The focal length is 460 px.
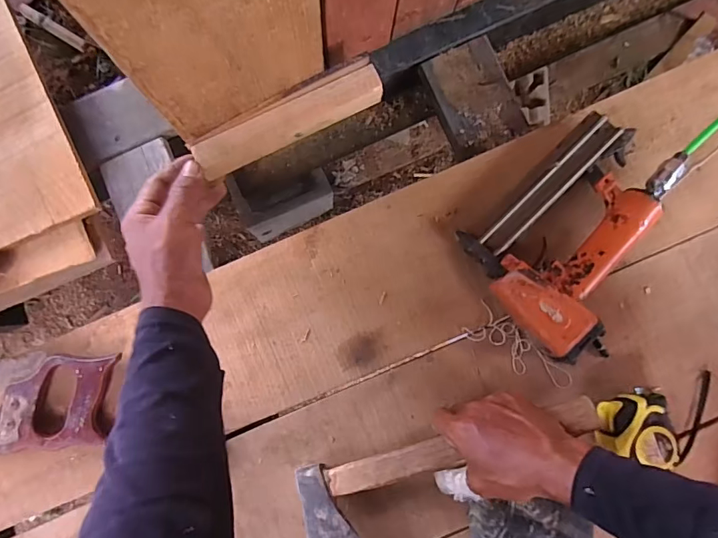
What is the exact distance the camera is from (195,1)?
0.254 m

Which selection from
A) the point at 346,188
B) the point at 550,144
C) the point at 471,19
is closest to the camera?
the point at 471,19

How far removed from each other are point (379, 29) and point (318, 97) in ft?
0.283

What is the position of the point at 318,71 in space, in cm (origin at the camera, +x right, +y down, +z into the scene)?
(-3.5, -16.8, 38.9)

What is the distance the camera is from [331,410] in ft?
1.743

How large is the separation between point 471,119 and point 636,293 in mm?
279

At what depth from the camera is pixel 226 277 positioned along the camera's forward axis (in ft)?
1.757

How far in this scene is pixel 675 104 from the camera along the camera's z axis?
0.576m

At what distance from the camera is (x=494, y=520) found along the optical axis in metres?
0.483

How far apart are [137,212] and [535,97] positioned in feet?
4.144

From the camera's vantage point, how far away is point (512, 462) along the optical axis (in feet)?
1.373

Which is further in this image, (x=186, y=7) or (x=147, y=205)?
(x=147, y=205)

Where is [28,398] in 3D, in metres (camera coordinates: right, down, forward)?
(-0.374, 0.146, 0.489)

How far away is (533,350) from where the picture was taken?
543 mm

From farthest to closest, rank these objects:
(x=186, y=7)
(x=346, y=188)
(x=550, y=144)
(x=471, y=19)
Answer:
(x=346, y=188), (x=550, y=144), (x=471, y=19), (x=186, y=7)

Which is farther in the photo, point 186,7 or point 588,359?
point 588,359

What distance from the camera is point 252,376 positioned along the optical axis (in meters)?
0.530

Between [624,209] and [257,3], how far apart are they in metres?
0.432

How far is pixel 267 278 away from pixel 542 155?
345 millimetres

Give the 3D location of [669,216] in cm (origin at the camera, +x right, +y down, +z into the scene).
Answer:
(35.6, -6.0, 56.4)

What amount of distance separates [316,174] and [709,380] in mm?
822

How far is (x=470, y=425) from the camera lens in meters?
0.446

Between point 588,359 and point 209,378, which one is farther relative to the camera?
point 588,359
